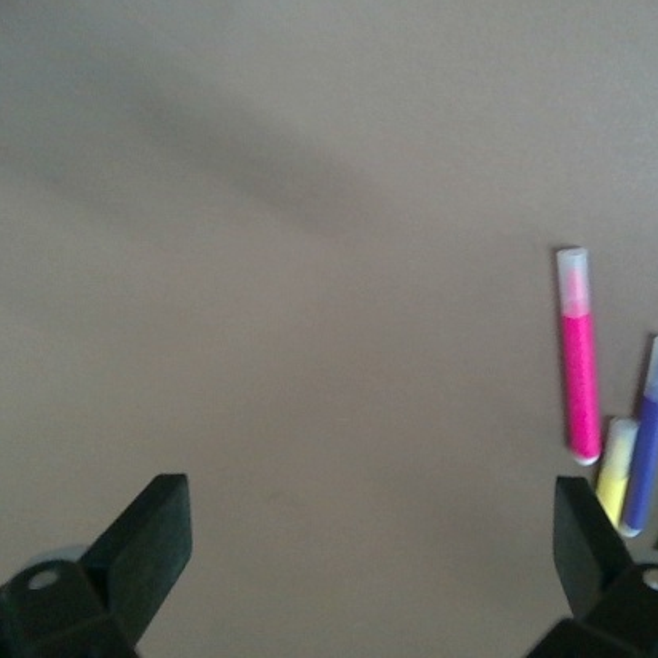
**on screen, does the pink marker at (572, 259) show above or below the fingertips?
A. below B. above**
B

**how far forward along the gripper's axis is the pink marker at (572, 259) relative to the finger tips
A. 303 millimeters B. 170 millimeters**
B

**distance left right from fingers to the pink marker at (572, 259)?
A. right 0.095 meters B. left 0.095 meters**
A

